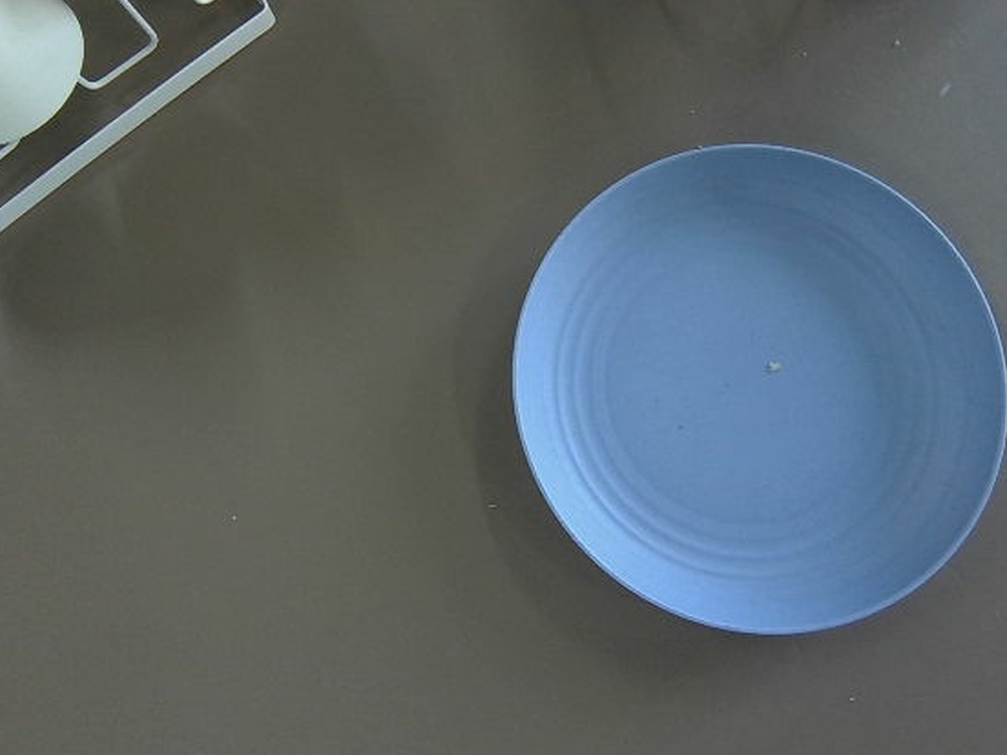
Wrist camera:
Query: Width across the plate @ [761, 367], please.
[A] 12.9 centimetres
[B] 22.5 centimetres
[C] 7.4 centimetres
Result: [B] 22.5 centimetres
